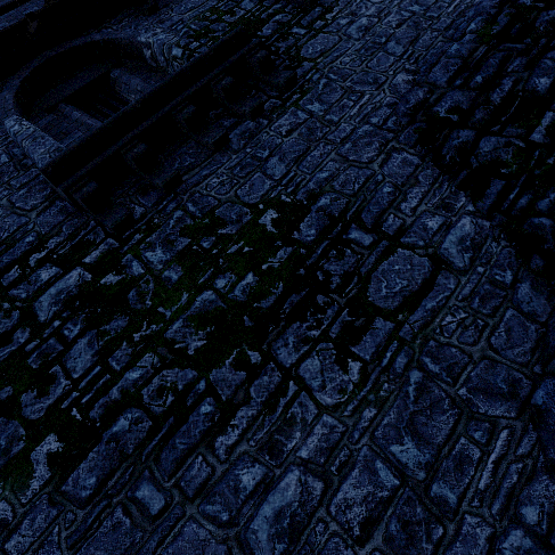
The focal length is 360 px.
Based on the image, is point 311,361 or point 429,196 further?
point 429,196

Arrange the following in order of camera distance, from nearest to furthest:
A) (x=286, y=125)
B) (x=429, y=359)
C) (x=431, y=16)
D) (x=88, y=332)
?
1. (x=429, y=359)
2. (x=88, y=332)
3. (x=286, y=125)
4. (x=431, y=16)

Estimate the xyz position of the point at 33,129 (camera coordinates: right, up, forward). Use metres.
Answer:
(-4.08, 2.49, 5.81)

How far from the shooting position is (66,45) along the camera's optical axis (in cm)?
730

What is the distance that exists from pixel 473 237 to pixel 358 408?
2472 millimetres

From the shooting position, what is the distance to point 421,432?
3488 mm

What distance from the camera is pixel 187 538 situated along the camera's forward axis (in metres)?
3.23

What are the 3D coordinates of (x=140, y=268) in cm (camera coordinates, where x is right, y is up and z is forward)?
(-174, 13, 457)

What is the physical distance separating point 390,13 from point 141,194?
6.08 meters

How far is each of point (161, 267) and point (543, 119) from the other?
531 cm

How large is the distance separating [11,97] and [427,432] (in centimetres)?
856

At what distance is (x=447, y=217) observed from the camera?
181 inches

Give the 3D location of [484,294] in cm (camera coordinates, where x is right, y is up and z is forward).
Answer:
(225, -17, 407)

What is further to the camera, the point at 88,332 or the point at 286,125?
the point at 286,125

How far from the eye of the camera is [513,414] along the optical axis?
3.50 metres

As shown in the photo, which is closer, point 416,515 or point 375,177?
point 416,515

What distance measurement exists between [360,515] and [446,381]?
4.74 feet

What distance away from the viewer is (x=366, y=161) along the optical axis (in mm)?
5142

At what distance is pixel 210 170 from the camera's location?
5.30 meters

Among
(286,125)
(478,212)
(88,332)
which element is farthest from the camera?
(286,125)

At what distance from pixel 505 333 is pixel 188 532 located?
11.6 ft

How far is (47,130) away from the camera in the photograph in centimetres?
669

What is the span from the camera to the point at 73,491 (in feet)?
11.3
